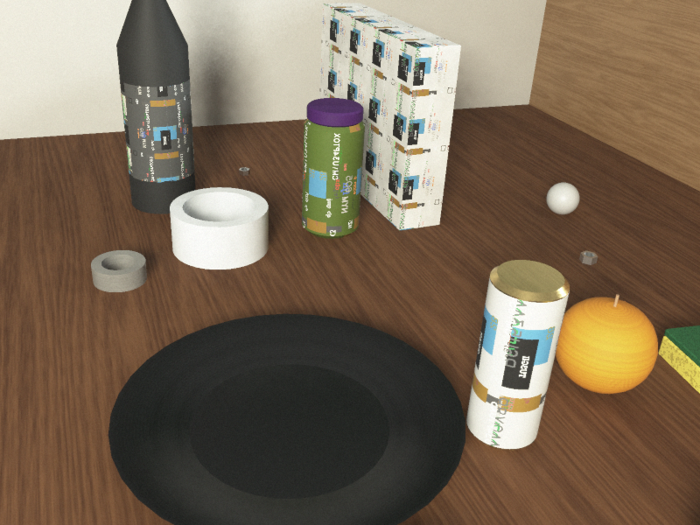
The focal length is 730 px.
Point column 595, row 355 or the nut at column 588, row 257: which one is nearer the camera? Use a full sentence.
Answer:
For point column 595, row 355 versus the nut at column 588, row 257, closer to the camera is point column 595, row 355.
So how far away from us is the jar at column 332, row 167 in this picture? Use a full sentence.
Answer:
The jar at column 332, row 167 sits 77.8 centimeters from the camera.
Tell me which of point column 104, row 101 and point column 261, row 341 sits nearer to the lens. Use a full sentence.
Answer:
Of point column 104, row 101 and point column 261, row 341, the shallower in depth is point column 261, row 341.
I need to know which of the plate at column 287, row 425 and point column 681, row 190 is farther from the camera. Use a full sentence.
Answer:
Of the plate at column 287, row 425 and point column 681, row 190, the more remote from the camera is point column 681, row 190.
What distance is point column 261, row 513 from the camera at? Use a full sentence.
Answer:
In camera coordinates, point column 261, row 513 has a depth of 46.0 centimeters.
Can you measure the jar at column 332, row 167 to point column 681, row 190? Use a full sentence.
Answer:
The segment joining the jar at column 332, row 167 and point column 681, row 190 has a length of 52.9 centimeters.
